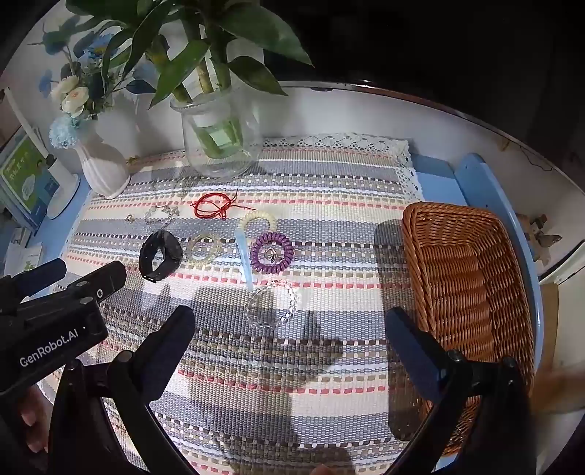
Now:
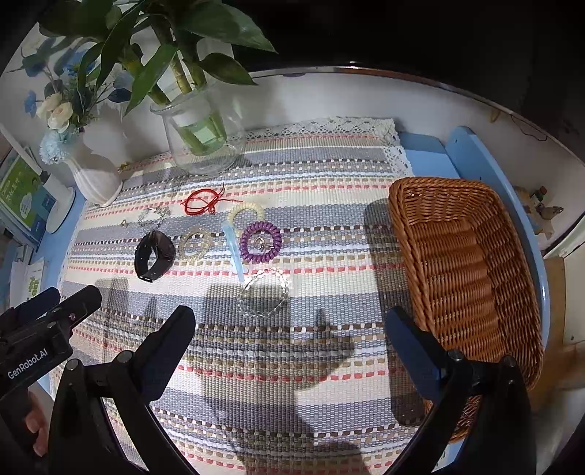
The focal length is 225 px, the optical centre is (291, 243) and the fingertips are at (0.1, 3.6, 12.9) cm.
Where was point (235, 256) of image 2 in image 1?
[245, 265]
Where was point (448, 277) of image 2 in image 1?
[450, 299]
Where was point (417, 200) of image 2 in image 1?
[427, 224]
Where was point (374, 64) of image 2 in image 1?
[393, 85]
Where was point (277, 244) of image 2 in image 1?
[288, 257]
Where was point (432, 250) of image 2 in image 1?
[437, 274]
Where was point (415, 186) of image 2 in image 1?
[427, 211]
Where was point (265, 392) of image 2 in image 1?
[267, 402]
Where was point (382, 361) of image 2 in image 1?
[383, 377]
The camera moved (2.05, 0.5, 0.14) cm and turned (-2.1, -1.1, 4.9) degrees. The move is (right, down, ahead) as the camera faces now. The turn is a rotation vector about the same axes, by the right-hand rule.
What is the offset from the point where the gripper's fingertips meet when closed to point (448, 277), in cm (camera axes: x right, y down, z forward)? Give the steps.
In image 1: (450, 299)
Lens distortion: too large to triangulate
Depth ~ 22.8 cm
Right of the camera ~ 19.5 cm
Down from the camera ~ 4.2 cm
From the fingertips = (right, down, depth) - fingertips = (19.5, 4.2, 22.8) - (0.1, 3.6, 12.9) = (19.4, 0.6, 9.9) cm
If I closed now, would that point be between the fingertips? no
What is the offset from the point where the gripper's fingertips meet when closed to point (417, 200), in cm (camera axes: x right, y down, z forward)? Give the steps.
In image 1: (427, 224)
Lens distortion: too large to triangulate
Depth ~ 24.3 cm
Right of the camera ~ 15.5 cm
Down from the camera ~ -5.3 cm
From the fingertips = (right, down, depth) - fingertips = (15.5, -5.3, 24.3) - (0.1, 3.6, 12.9) = (15.4, -8.9, 11.4) cm
If I closed now, would that point be between the fingertips? no
